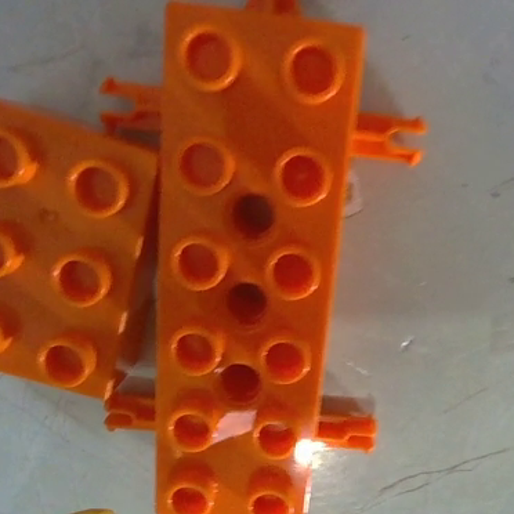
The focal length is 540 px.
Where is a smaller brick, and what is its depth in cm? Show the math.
Position in the image: (44, 242)
Opposite edges: (35, 381), (66, 121)
Size in the image = sqrt((66 - 35)^2 + (381 - 121)^2) = 262 px
Actual size: about 4.7 cm
Depth = focal length * actual size / size in the image = 540 * 4.7 / 262 = 9.7 cm
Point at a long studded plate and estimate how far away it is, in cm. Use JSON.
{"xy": [250, 263], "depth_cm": 9.5}
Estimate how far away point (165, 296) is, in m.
0.096
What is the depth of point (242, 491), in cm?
11.1
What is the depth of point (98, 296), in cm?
9.4
